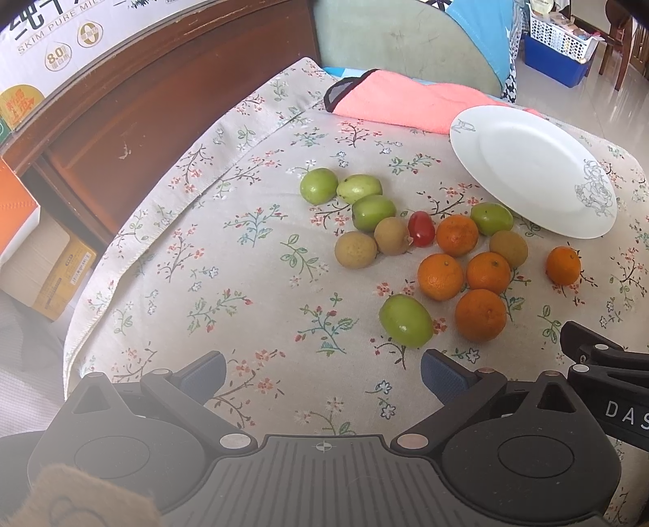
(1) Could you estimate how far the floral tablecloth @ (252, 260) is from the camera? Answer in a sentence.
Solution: I'd say 9.4 inches.
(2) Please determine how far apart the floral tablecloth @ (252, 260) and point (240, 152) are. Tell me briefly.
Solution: Estimated: 6.3 inches.
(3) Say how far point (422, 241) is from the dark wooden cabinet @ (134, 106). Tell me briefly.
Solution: Looks like 11.7 inches.
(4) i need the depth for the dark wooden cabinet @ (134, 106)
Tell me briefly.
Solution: About 8.6 inches from the camera.
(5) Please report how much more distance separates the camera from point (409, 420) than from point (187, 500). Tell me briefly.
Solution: by 4.9 inches
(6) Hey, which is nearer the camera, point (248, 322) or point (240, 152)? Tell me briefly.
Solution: Looks like point (248, 322).
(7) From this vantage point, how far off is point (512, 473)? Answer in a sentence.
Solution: It's 1.7 inches away.
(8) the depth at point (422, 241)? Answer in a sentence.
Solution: I'd estimate 8.4 inches.
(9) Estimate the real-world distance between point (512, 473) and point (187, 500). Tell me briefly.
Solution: Looks like 2.5 inches.
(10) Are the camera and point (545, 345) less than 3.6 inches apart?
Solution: nope
